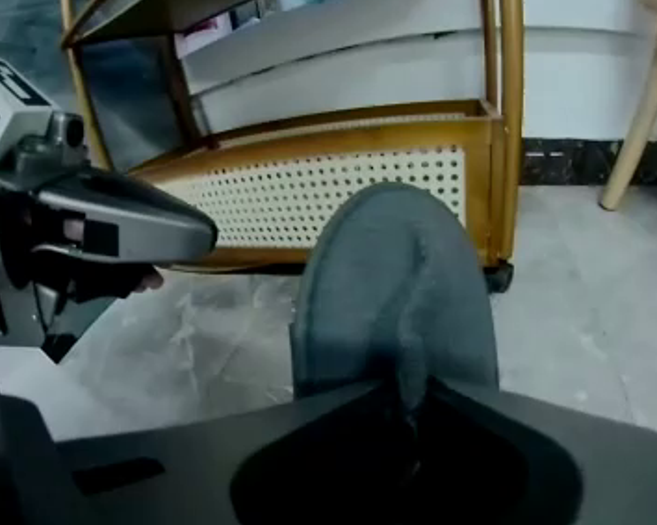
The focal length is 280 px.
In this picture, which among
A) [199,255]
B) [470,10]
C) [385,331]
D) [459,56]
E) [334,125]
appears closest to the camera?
[385,331]

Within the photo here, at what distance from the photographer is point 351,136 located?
24.2cm

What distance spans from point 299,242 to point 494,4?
45.0 cm

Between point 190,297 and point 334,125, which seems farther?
point 334,125

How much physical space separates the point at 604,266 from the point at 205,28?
87.9 centimetres

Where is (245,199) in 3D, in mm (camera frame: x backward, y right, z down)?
(-342, -101, -74)

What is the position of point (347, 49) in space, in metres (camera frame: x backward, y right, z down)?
(-0.437, 0.014, -0.390)

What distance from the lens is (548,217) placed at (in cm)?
35.1

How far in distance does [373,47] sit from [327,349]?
1.709ft

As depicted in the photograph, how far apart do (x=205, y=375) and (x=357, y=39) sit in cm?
55.0

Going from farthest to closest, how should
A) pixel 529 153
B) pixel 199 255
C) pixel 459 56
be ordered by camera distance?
pixel 529 153
pixel 459 56
pixel 199 255

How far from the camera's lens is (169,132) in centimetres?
61.8

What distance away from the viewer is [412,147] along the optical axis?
0.22 meters

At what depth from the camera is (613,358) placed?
6.50 inches

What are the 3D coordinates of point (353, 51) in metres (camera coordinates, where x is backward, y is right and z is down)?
(-0.436, 0.024, -0.386)

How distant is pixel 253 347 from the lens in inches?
13.22

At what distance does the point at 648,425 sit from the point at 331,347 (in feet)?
0.85

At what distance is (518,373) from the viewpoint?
0.20 m

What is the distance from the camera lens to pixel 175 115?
0.62 meters

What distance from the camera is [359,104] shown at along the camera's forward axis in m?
0.49

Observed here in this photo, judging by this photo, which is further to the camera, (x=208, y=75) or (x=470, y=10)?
(x=208, y=75)

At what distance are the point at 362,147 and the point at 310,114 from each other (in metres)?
0.37
